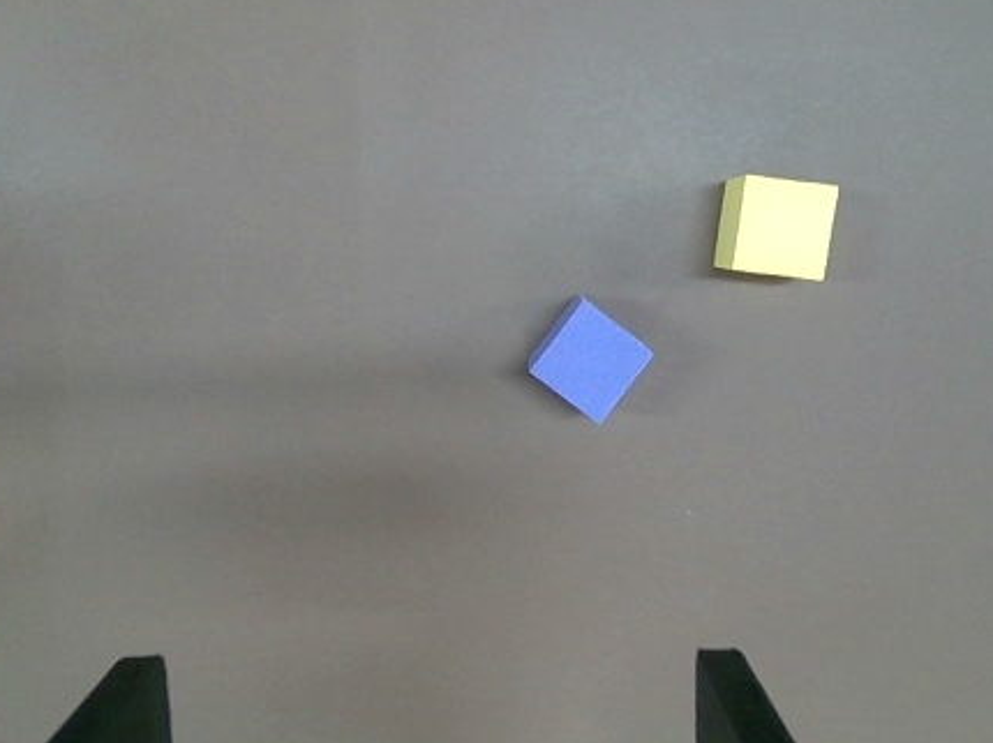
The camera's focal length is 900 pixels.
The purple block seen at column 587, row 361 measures 0.066 metres across.
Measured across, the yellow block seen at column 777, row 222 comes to 0.069 metres.
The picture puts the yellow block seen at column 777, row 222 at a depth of 0.575 metres.
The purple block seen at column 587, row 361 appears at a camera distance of 0.591 metres.
